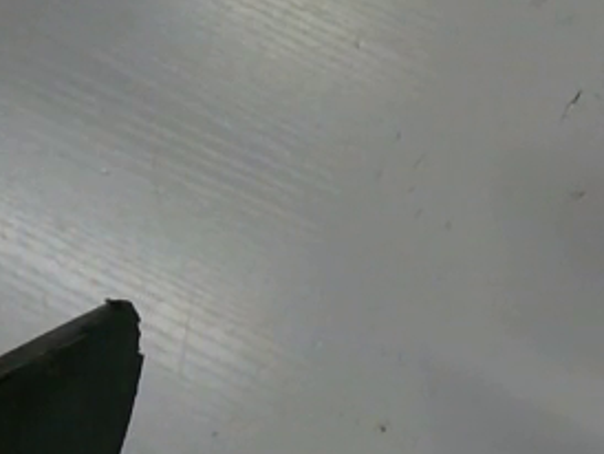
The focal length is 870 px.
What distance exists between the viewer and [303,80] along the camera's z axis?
0.29m

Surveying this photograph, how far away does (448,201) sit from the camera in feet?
0.91

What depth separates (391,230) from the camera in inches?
11.16

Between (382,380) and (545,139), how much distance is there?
95 millimetres

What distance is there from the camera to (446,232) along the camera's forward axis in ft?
0.91

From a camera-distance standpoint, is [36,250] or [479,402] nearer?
[479,402]

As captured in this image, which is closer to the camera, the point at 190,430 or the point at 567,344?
the point at 567,344

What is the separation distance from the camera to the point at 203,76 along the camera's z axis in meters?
0.30

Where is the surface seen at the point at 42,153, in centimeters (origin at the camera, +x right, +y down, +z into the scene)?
(-8.9, -2.6, 31.5)

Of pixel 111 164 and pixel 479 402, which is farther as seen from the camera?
pixel 111 164

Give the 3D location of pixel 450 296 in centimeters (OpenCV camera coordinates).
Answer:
(4.9, 2.3, 27.9)

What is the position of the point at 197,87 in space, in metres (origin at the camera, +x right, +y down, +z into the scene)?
(-0.034, -0.047, 0.299)

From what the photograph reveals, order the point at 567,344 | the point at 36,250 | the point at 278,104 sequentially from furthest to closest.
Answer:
the point at 36,250, the point at 278,104, the point at 567,344

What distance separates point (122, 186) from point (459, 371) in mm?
131

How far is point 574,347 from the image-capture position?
26.9 centimetres

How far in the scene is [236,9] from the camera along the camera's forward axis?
0.29m

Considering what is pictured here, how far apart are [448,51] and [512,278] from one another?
76 mm

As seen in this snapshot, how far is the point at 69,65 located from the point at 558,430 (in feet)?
0.68

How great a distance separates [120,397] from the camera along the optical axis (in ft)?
0.48

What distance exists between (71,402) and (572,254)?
0.605 ft

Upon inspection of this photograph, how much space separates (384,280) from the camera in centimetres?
28.5

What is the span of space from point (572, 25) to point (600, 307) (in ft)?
0.29

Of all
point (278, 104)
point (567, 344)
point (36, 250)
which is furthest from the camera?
point (36, 250)
